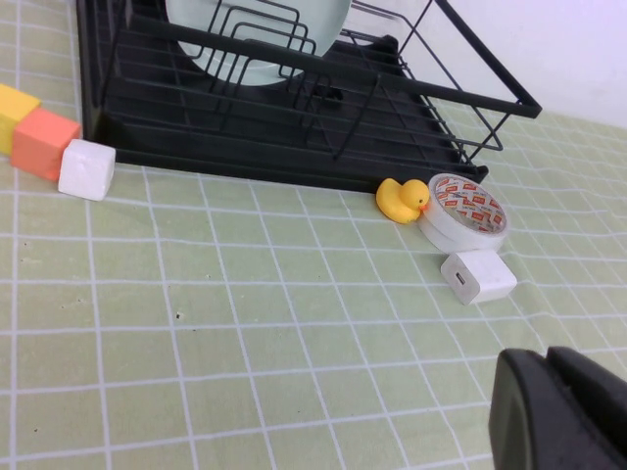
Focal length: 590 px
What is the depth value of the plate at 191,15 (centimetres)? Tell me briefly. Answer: Along the camera's viewing axis, the plate at 191,15 is 59.5 cm out.
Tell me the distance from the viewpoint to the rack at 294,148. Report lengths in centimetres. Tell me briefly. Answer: The rack at 294,148 sits 56.7 cm from the camera.
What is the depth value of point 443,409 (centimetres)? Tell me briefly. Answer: Point 443,409 sits 45.2 cm from the camera.
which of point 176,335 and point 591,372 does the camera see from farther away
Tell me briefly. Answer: Out of point 176,335 and point 591,372, the one further from the camera is point 176,335.
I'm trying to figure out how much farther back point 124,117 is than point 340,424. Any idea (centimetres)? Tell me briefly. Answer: The front-to-back separation from point 340,424 back to point 124,117 is 8.4 cm.
